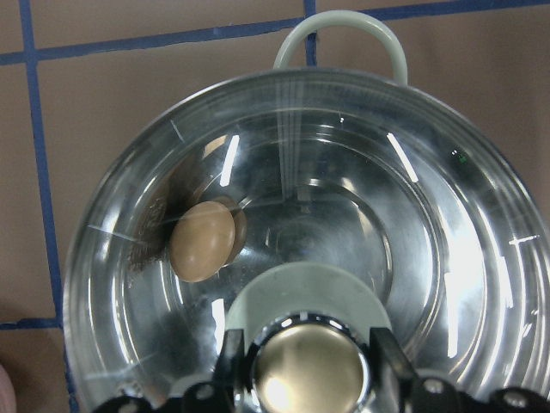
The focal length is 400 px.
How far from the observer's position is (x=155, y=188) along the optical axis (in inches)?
8.82

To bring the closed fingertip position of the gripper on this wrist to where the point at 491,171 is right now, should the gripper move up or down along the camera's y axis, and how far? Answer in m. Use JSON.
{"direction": "up", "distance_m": 0.074}

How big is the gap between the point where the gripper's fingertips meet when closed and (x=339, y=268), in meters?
0.140

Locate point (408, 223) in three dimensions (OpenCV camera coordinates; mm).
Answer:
(91, 12, 275)

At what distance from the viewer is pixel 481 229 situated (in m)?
0.208

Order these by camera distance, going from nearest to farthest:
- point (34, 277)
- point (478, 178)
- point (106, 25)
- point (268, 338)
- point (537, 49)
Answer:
point (268, 338)
point (478, 178)
point (537, 49)
point (106, 25)
point (34, 277)

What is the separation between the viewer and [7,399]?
331 mm

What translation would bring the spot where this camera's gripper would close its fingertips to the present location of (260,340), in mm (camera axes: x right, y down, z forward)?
(-18, -9, -15)

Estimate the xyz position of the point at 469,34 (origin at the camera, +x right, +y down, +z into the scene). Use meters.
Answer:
(0.153, -0.136, 0.315)

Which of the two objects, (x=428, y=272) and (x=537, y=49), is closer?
(x=428, y=272)

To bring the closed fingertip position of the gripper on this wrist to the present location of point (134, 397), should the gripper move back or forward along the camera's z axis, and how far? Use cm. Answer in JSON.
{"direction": "back", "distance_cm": 5.3}

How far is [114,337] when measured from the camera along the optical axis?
0.740 ft

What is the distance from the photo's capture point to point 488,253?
209mm

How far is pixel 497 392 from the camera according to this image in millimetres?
106

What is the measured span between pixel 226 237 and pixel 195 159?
0.206 ft

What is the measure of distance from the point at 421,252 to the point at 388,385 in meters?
0.165

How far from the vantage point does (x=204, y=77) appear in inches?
13.20

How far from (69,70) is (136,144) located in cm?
19.3

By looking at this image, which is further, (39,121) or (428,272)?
(39,121)

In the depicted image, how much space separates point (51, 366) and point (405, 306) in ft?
1.043

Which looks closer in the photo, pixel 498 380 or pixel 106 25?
pixel 498 380

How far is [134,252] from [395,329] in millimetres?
193

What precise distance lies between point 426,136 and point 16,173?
344 mm

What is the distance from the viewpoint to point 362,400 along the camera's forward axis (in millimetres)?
140

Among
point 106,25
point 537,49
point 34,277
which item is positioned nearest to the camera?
point 537,49

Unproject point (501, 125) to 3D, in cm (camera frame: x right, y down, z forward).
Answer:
(17.9, -6.5, 31.8)

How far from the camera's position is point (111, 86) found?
1.124 ft
